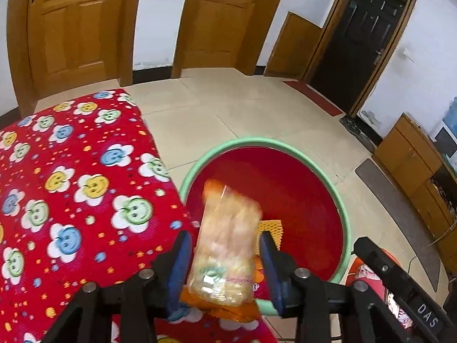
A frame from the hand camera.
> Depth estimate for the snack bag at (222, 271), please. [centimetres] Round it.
10 cm
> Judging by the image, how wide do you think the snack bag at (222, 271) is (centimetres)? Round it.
3 cm
